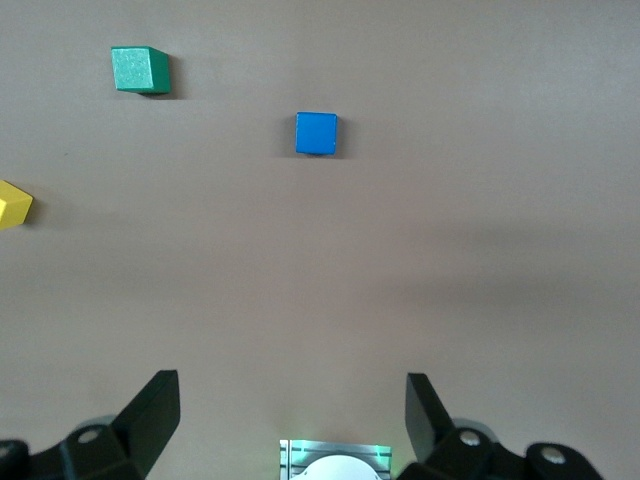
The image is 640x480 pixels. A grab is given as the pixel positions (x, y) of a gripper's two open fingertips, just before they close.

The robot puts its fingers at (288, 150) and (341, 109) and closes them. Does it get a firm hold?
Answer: Yes

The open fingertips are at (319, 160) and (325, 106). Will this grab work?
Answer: Yes

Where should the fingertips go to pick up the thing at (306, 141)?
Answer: [[291, 132], [343, 134]]

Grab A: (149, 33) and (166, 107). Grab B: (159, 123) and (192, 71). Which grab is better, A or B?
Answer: A

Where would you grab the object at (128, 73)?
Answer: [[128, 97], [162, 46]]

